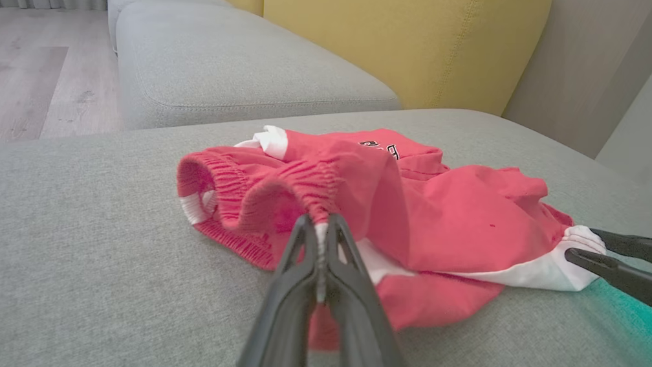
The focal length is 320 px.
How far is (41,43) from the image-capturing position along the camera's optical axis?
171.4 cm

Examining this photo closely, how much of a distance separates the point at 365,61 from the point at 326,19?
0.261 metres

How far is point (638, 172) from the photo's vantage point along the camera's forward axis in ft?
2.457

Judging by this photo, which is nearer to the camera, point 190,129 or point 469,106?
point 190,129

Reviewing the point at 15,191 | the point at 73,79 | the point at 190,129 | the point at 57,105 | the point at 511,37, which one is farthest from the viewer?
the point at 73,79

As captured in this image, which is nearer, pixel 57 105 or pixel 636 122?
pixel 636 122

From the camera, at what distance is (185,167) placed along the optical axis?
18.2 centimetres

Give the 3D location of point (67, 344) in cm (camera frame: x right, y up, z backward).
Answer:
(-12.0, -7.4, -13.6)

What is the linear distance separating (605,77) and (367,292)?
0.923 metres

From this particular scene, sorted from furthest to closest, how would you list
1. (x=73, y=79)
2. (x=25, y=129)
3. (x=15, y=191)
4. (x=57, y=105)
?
(x=73, y=79), (x=57, y=105), (x=25, y=129), (x=15, y=191)

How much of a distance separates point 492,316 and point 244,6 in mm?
1765

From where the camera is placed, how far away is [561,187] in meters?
0.371

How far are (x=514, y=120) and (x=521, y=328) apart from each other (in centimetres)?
83.9

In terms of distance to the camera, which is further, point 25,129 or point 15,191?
point 25,129

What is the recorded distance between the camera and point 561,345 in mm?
190

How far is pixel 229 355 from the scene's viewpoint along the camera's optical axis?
0.484ft

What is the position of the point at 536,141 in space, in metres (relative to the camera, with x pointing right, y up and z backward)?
(0.343, 0.068, -0.519)

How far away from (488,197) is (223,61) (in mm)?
571

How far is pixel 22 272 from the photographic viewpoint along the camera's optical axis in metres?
0.161

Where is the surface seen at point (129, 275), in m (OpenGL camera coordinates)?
(-0.110, -0.052, -0.171)

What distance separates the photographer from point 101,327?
0.145 m

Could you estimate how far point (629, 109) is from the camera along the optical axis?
0.758m

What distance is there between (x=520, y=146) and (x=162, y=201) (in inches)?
18.96
